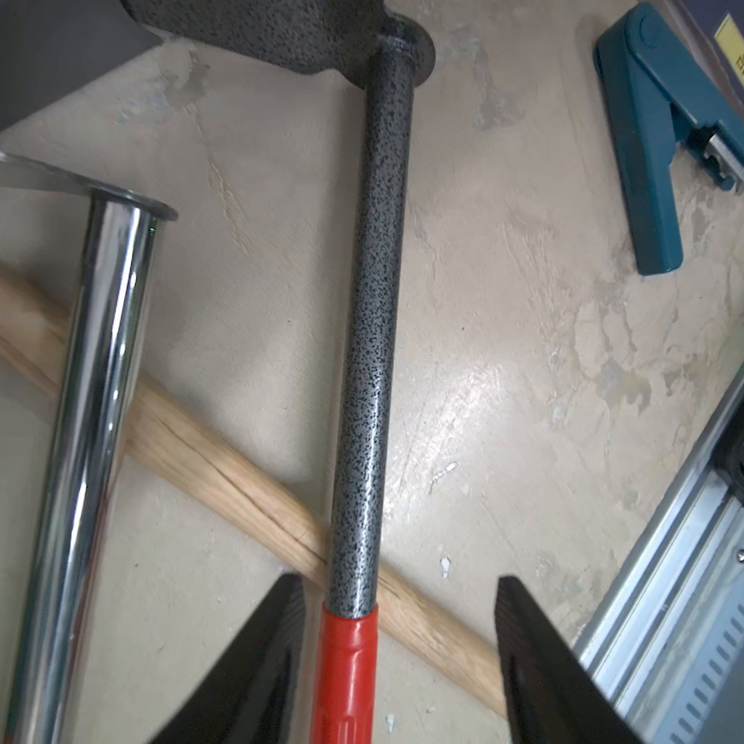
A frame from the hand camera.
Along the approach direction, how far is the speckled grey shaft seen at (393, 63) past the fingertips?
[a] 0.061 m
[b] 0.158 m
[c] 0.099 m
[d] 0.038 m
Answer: b
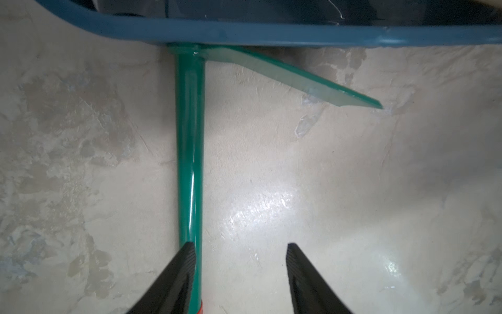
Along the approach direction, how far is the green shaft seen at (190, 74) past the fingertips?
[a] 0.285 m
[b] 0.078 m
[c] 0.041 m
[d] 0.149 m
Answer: b
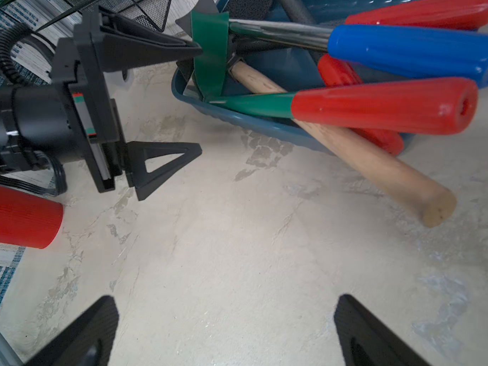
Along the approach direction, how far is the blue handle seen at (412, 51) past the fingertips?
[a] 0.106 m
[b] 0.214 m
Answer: a
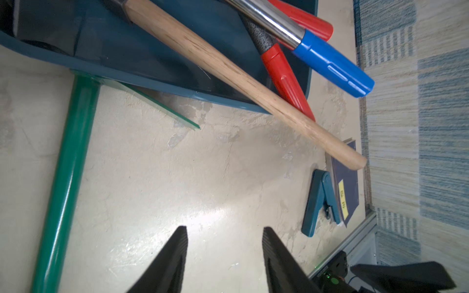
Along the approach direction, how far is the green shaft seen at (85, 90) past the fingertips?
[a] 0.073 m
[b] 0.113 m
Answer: b
